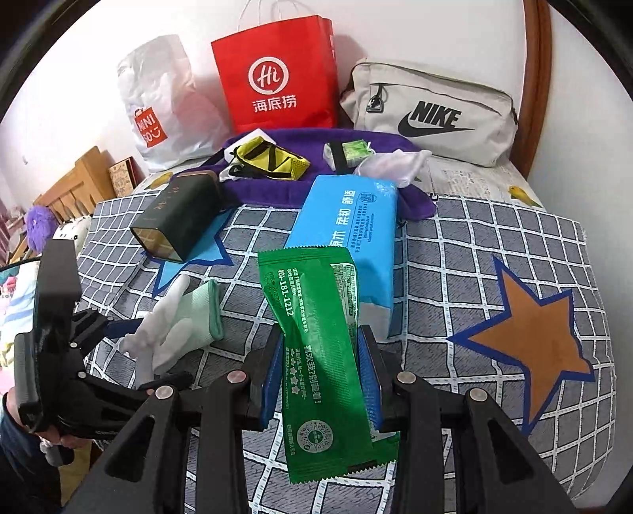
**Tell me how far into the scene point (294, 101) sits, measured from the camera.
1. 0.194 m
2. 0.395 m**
2

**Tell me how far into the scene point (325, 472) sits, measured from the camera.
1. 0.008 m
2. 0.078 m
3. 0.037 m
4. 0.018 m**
2

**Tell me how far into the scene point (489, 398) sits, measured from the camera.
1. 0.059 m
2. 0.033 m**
1

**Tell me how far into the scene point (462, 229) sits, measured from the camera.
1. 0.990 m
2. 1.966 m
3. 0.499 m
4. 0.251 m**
4

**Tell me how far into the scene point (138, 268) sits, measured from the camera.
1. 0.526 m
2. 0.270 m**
2

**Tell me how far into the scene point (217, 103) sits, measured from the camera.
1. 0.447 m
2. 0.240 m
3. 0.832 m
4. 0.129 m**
1

